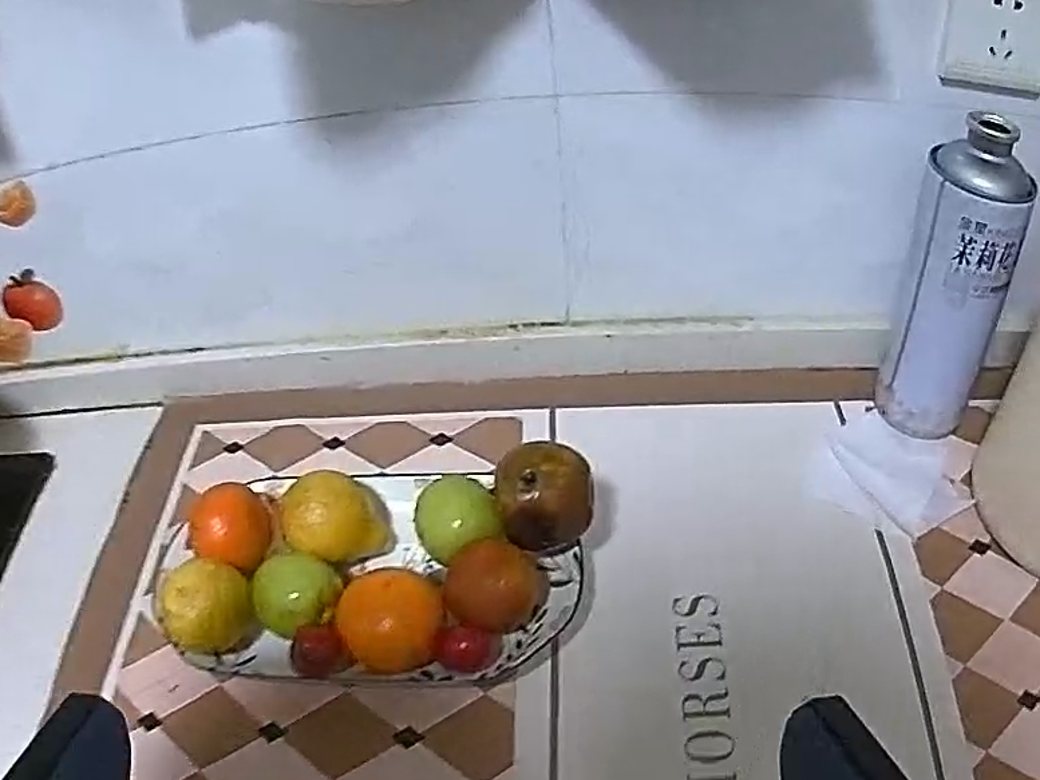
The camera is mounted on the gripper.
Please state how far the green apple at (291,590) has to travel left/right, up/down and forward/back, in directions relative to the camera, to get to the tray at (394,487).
right: 5.5 centimetres, up: 5.9 centimetres, forward: 9.2 centimetres
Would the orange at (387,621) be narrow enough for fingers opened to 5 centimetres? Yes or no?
no
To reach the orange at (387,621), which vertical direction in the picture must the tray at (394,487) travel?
down
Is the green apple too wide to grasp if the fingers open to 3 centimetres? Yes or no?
yes
